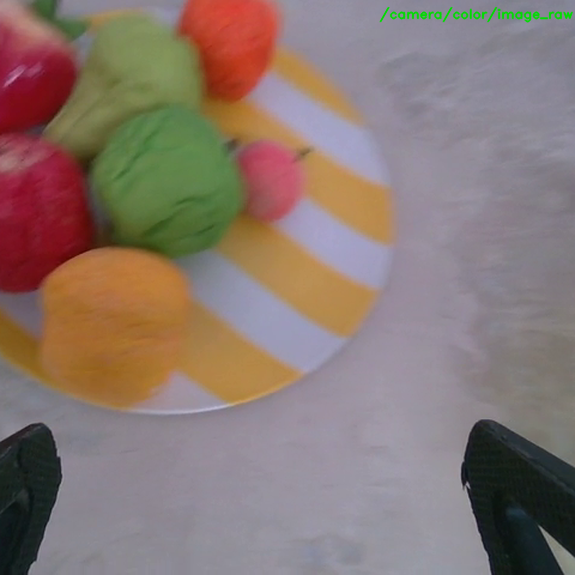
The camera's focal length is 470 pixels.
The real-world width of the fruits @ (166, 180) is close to 61 mm.
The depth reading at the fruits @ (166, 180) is 194 mm.
